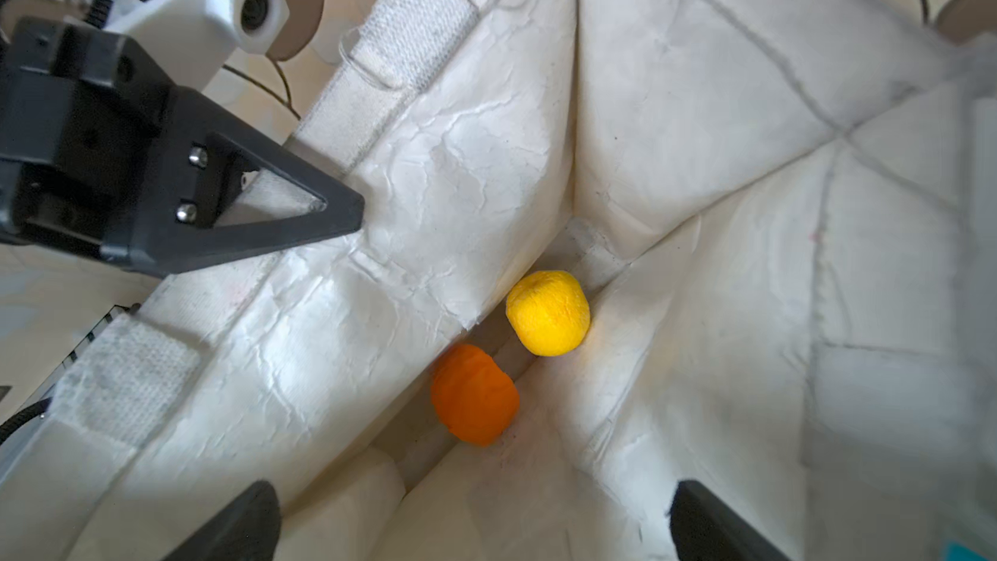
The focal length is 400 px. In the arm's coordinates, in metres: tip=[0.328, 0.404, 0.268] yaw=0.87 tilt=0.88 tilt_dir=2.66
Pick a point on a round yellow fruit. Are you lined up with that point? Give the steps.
Round yellow fruit: pixel (547, 306)
Where the gripper would land if it went straight down: (543, 468)
Offset right in the image ≈ 0.010 m
Offset up in the image ≈ 0.106 m
Image right, in the arm's axes = (cos(yaw), sin(yaw)) = (cos(0.87), sin(0.87)) = (0.645, 0.764)
Image up, in the arm's axes = (-sin(yaw), cos(yaw)) = (-0.764, 0.645)
Move = offset right * image right + offset up * image up = 0.010 * (0.645, 0.764) + 0.106 * (-0.764, 0.645) = (-0.075, 0.076) m
New position = tip + move = (0.328, 0.404) + (-0.075, 0.076) = (0.253, 0.480) m
Distance to move = sqrt((-0.075)^2 + 0.076^2) = 0.107 m
Lined up (within 0.02 m)? 0.107 >= 0.02, so no
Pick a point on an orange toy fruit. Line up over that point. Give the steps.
Orange toy fruit: pixel (472, 388)
Where the gripper would land if it went straight down: (543, 468)
Offset right in the image ≈ -0.050 m
Offset up in the image ≈ 0.051 m
Image right, in the arm's axes = (cos(yaw), sin(yaw)) = (cos(0.87), sin(0.87)) = (0.645, 0.764)
Image up, in the arm's axes = (-sin(yaw), cos(yaw)) = (-0.764, 0.645)
Move = offset right * image right + offset up * image up = -0.050 * (0.645, 0.764) + 0.051 * (-0.764, 0.645) = (-0.071, -0.005) m
New position = tip + move = (0.328, 0.404) + (-0.071, -0.005) = (0.257, 0.399) m
Distance to move = sqrt((-0.071)^2 + (-0.005)^2) = 0.071 m
Lined up before moving (within 0.02 m)? 0.071 >= 0.02, so no
